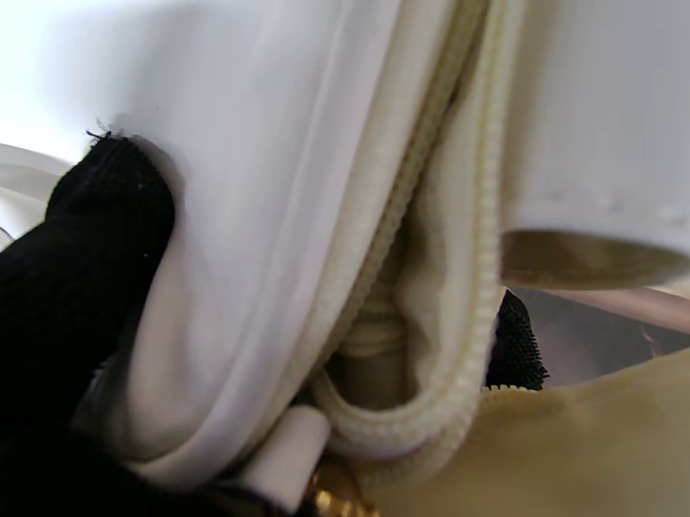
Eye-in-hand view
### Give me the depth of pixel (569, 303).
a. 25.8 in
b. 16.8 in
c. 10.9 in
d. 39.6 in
b

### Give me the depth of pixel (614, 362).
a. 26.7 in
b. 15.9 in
b

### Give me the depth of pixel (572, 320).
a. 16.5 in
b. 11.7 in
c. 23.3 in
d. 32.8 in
a

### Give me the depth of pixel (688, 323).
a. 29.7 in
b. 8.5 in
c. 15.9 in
c

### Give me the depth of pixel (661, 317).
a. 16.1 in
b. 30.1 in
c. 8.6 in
a

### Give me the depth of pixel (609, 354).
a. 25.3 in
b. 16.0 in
b

